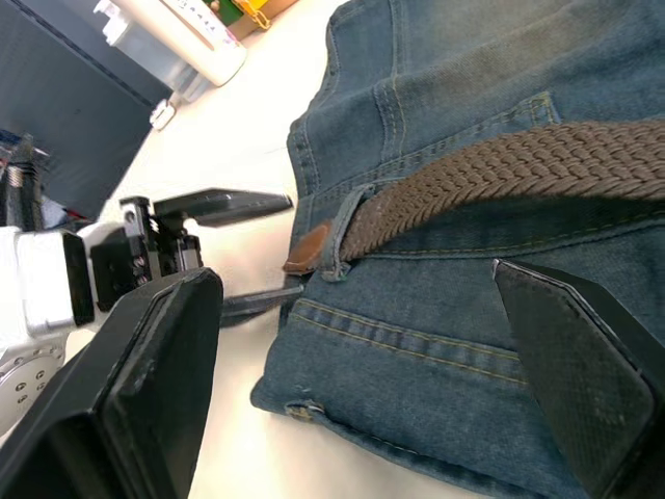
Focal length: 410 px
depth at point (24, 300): 6.0 inches
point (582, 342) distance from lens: 2.7 inches
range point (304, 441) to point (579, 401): 6.0 inches
